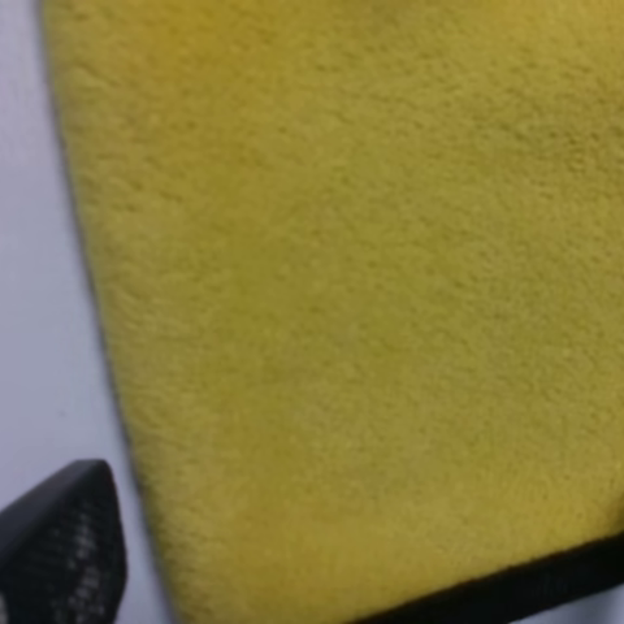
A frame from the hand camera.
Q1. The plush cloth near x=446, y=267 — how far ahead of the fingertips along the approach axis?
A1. Approx. 2.0 centimeters.

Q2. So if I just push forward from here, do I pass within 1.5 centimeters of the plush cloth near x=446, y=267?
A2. No

